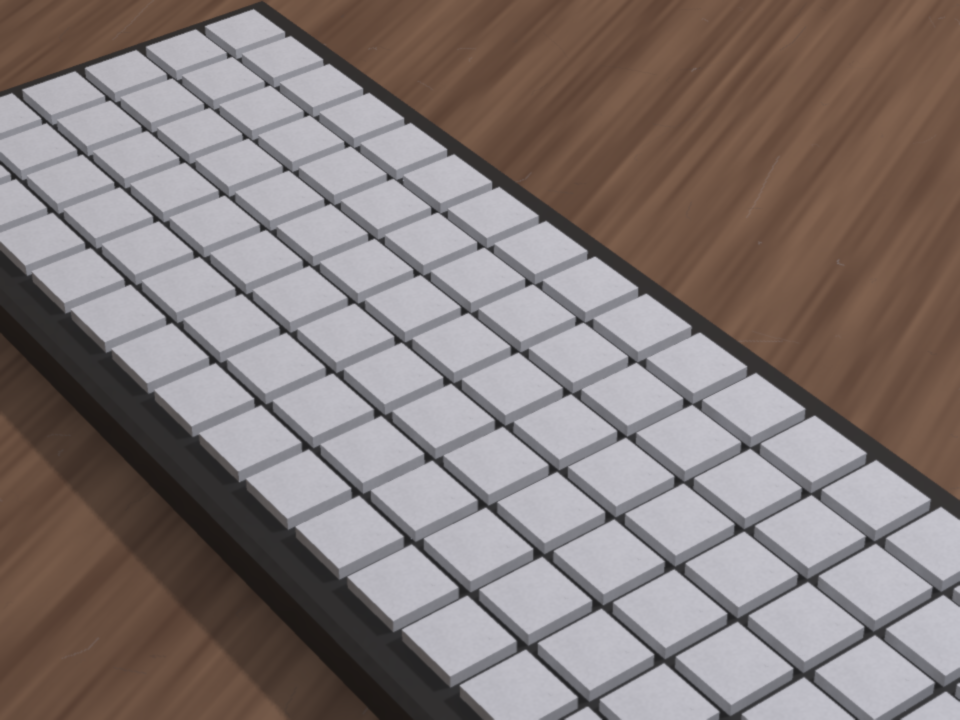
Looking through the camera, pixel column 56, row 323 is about 537 mm away.
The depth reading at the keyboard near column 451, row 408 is 507 mm.
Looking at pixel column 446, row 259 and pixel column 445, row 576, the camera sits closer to pixel column 445, row 576.
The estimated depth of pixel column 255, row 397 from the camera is 515 mm.
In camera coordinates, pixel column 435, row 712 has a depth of 439 mm.
